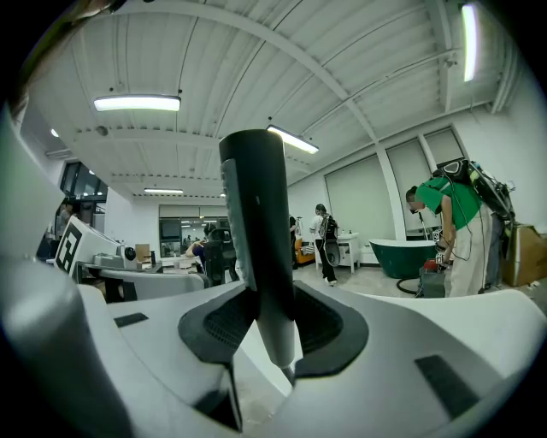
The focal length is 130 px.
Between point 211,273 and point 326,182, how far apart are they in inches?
145.00

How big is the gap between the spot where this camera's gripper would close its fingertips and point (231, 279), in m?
1.662

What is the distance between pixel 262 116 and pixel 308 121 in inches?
33.71

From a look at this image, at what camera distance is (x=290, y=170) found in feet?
13.393

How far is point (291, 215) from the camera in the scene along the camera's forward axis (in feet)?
15.718

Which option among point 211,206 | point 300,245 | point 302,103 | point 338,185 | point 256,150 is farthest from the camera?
point 211,206

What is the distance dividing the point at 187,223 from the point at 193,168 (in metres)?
2.326

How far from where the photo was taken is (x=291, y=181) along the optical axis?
4527 mm

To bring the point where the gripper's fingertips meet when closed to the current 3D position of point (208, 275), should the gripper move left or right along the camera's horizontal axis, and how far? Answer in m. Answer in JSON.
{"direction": "left", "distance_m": 0.806}

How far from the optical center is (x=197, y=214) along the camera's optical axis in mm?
4654

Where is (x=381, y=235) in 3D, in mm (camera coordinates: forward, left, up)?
(2504, -2469, -411)

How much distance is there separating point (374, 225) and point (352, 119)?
2368mm

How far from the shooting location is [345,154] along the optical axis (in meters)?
2.859

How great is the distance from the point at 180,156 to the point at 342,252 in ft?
14.259

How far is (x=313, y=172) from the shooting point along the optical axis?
3.696 meters

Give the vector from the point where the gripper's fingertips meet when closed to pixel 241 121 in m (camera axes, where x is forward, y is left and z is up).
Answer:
(1.797, 0.583, 1.738)

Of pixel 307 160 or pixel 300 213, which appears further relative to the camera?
pixel 300 213

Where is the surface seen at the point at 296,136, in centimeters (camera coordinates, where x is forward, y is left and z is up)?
(204.6, -36.5, 143.6)

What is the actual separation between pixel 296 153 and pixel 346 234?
233.9 centimetres

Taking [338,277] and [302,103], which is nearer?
[302,103]

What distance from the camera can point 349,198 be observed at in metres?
3.136

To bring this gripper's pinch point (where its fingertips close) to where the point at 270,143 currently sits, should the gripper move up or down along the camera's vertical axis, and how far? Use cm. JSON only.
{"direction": "up", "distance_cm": 9.4}

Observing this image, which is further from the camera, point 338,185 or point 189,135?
point 338,185

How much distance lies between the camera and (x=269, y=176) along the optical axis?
6.6cm

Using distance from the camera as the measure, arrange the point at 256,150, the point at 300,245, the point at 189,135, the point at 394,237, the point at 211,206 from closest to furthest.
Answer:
the point at 256,150, the point at 189,135, the point at 394,237, the point at 300,245, the point at 211,206

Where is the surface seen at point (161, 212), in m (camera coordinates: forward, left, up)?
(4.010, 4.375, 0.209)

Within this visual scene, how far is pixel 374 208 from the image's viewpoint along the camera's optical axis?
103.55 inches
